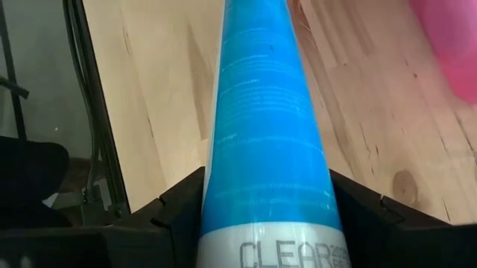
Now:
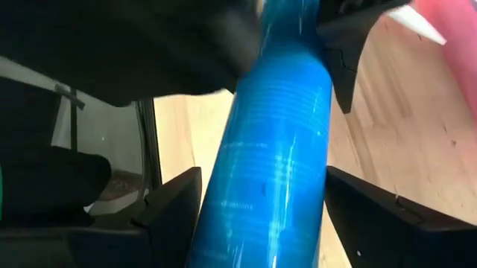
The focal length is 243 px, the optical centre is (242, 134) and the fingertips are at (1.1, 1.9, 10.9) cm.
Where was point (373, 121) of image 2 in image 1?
[336, 61]
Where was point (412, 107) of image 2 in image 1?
[374, 43]
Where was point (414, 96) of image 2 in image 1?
[375, 31]
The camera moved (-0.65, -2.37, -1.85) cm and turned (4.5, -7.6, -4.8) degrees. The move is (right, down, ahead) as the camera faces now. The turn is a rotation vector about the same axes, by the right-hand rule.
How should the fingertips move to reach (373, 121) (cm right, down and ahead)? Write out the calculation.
In image 1: (336, 61)
Lens distortion: small
Corrected for the turn = (336, 61) rotated by (-4.5, 7.6, 4.8) degrees = (378, 87)
Parallax in y = 87 - 121 = -34 px
Pixels from centre = 87 - 134 = -47 px
Depth = (focal length × move down - pixels from centre × move ahead) / parallax = (243 × (-2.37) - (-47) × (-1.85)) / (-34) = (-575.91 - 86.95) / (-34) = -662.86 / (-34) = 19.5 cm
Right of the camera = (x - centre x) × depth / focal length = (373 - 242) × 19.5 / 243 = 10.5 cm
Down from the camera = (y - centre y) × depth / focal length = (121 - 134) × 19.5 / 243 = -1.0 cm
From the fingertips = (right, down, depth) - fingertips = (10.5, -1.0, 19.5) - (1.1, 1.9, 10.9) = (9.4, -2.9, 8.6) cm
Between the fingers? no
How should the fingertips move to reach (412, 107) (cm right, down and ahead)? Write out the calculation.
In image 1: (374, 43)
Lens distortion: small
Corrected for the turn = (374, 43) rotated by (-4.5, 7.6, 4.8) degrees = (422, 71)
Parallax in y = 71 - 107 = -36 px
Pixels from centre = 71 - 134 = -63 px
Depth = (focal length × move down - pixels from centre × move ahead) / parallax = (243 × (-2.37) - (-63) × (-1.85)) / (-36) = (-575.91 - 116.55) / (-36) = -692.46 / (-36) = 19.2 cm
Right of the camera ≈ 13.6 cm
Down from the camera ≈ -2.1 cm
From the fingertips = (right, down, depth) - fingertips = (13.6, -2.1, 19.2) - (1.1, 1.9, 10.9) = (12.5, -4.0, 8.3) cm
Between the fingers? no
